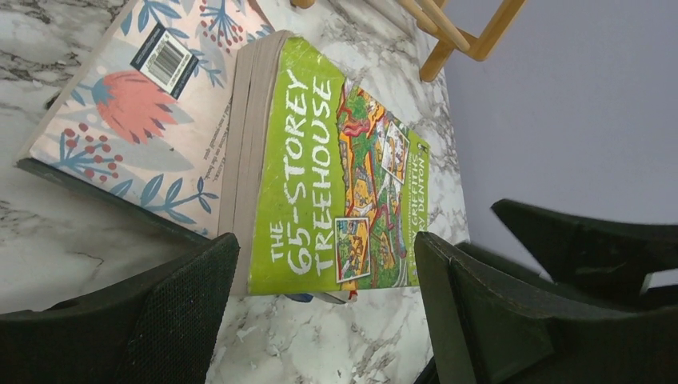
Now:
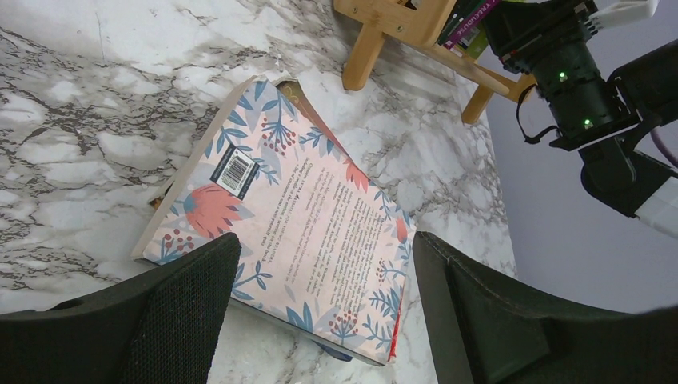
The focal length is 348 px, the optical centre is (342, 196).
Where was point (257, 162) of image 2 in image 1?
[194, 54]
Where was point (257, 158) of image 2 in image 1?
[194, 49]
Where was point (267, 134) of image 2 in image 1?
[207, 21]
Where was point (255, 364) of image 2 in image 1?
hidden
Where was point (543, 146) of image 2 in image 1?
[496, 95]
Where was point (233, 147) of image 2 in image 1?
[162, 28]
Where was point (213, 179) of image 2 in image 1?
[134, 65]
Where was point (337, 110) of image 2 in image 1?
[291, 29]
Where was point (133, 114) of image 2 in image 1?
out of view
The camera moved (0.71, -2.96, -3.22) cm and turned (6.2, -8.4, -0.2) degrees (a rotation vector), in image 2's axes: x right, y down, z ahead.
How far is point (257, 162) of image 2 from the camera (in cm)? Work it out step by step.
Match in image 1: (194, 54)
Lens distortion: small
Without the rotation = (194, 54) rotated by (-6.2, 8.4, 0.2) degrees = (256, 101)
Parallax in y = 101 - 162 = -61 px
Pixels from centre = 101 - 196 = -95 px
Depth = (focal length * move down - pixels from centre * move ahead) / parallax = (348 * (-2.96) - (-95) * (-3.22)) / (-61) = (-1030.08 - 305.9) / (-61) = -1335.98 / (-61) = 21.9 cm
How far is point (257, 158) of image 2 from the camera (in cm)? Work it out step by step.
Match in image 1: (194, 49)
Lens distortion: small
Without the rotation = (194, 49) rotated by (-6.2, 8.4, 0.2) degrees = (256, 97)
Parallax in y = 97 - 158 = -61 px
Pixels from centre = 97 - 196 = -99 px
Depth = (focal length * move down - pixels from centre * move ahead) / parallax = (348 * (-2.96) - (-99) * (-3.22)) / (-61) = (-1030.08 - 318.78) / (-61) = -1348.86 / (-61) = 22.1 cm
